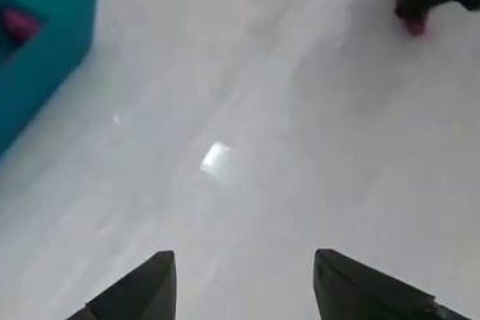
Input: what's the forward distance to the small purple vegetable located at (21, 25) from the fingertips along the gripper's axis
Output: Approx. 0.208 metres.
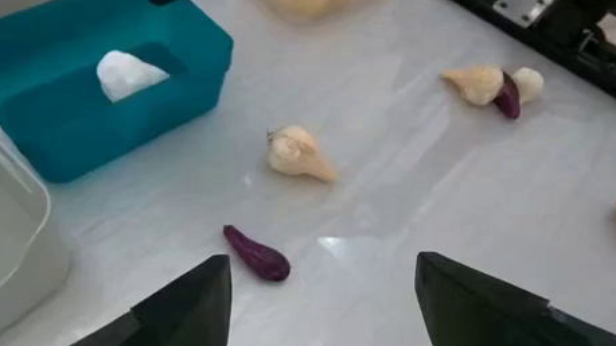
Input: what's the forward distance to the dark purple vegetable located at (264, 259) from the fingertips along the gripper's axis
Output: Approx. 0.187 metres.
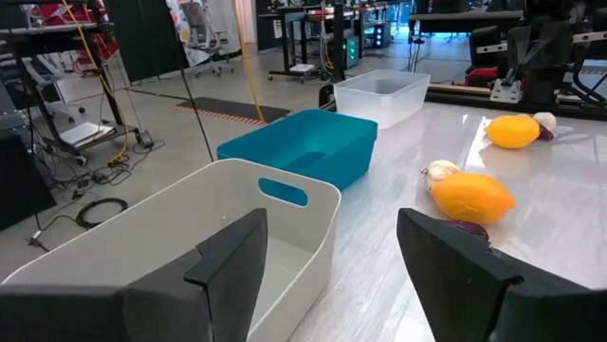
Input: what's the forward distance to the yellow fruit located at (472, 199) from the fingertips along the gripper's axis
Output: Approx. 0.181 metres.
